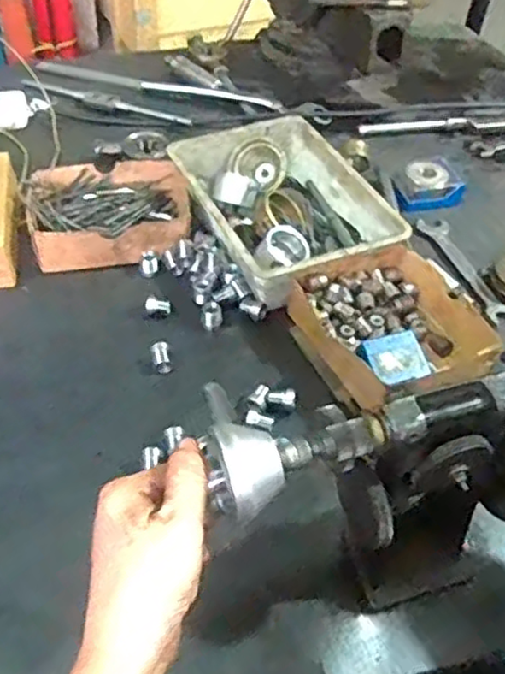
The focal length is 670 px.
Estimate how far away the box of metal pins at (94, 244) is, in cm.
74.2
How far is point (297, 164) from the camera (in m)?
0.698
